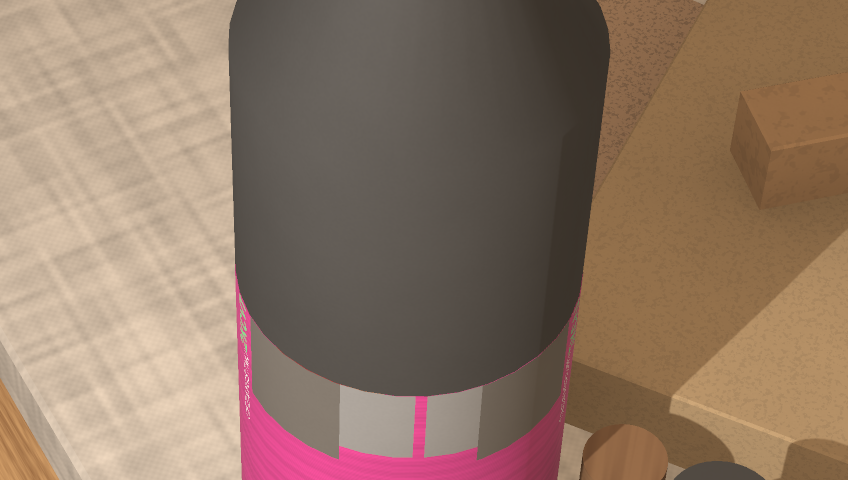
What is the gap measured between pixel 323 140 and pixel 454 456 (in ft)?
0.37

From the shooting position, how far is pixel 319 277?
58.7 cm

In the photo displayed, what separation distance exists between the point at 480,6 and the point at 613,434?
7.41 inches

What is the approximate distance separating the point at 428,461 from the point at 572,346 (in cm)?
4.9

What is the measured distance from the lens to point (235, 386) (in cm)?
80.7

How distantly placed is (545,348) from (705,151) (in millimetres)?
176

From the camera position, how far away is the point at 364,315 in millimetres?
590

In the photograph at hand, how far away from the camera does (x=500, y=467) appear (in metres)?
0.64

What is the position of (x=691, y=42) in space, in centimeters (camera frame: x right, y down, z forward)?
(8.6, -6.3, 81.1)

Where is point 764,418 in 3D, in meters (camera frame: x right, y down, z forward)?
(0.096, 0.050, 0.710)

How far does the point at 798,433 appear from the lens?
27.85 inches

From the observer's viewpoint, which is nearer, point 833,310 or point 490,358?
point 490,358

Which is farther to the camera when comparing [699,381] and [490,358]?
[699,381]

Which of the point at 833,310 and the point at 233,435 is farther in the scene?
the point at 233,435

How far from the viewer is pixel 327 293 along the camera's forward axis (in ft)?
1.93

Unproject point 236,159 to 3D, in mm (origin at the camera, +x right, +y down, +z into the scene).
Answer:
(-44, -19, 594)

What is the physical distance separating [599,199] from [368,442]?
0.17 metres

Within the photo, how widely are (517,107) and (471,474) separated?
0.12m

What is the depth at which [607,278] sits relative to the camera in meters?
0.74

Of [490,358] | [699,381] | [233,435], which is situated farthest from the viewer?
[233,435]

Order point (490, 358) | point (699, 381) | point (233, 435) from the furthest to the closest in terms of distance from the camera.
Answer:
point (233, 435) > point (699, 381) > point (490, 358)

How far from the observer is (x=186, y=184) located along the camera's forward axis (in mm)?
865

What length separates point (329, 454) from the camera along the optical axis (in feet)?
2.08
